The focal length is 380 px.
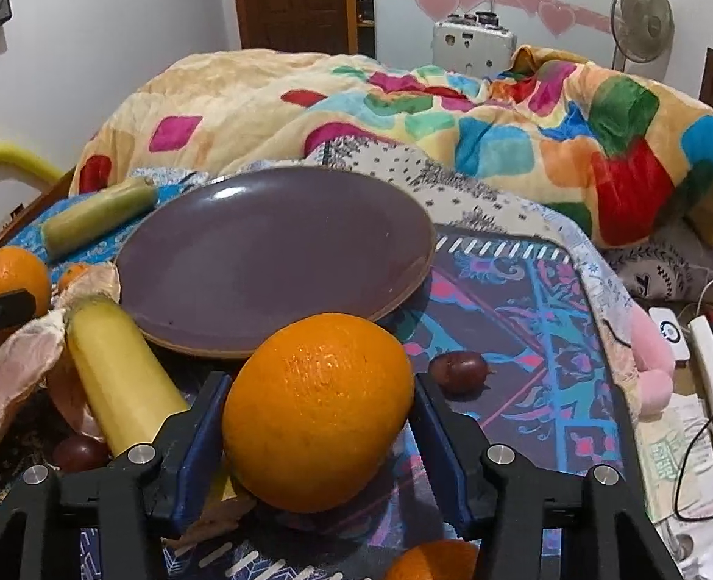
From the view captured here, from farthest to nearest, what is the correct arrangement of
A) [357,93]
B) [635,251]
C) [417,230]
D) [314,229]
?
[357,93] → [635,251] → [314,229] → [417,230]

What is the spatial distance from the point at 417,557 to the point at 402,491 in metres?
0.038

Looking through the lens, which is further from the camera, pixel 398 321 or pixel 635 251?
pixel 635 251

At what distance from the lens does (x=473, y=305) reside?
0.199 meters

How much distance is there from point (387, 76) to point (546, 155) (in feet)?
1.839

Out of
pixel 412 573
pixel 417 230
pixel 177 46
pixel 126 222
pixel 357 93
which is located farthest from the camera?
pixel 177 46

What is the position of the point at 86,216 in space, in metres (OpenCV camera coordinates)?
(-0.218, -0.061, 0.245)

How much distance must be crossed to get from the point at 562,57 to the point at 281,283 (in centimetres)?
101.5

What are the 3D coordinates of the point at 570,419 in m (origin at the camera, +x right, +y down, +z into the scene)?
(0.098, 0.057, 0.143)

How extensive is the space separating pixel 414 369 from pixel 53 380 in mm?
171

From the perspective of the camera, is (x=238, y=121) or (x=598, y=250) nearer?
(x=598, y=250)

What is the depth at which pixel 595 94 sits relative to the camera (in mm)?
514

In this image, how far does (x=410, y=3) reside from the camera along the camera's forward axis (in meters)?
1.522

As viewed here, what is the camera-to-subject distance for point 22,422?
0.423ft

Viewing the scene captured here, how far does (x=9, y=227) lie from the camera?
46.0 cm

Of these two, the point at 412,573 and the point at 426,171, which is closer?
the point at 412,573

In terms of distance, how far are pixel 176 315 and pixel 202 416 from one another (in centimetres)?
11.5

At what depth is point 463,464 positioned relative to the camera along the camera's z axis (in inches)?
2.81

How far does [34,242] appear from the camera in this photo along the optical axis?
0.268 metres

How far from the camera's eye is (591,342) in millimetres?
176

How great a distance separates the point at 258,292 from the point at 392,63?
198.8cm

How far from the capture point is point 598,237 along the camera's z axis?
43.9 cm

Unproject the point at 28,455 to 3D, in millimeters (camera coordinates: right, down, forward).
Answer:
(-155, 81, 116)
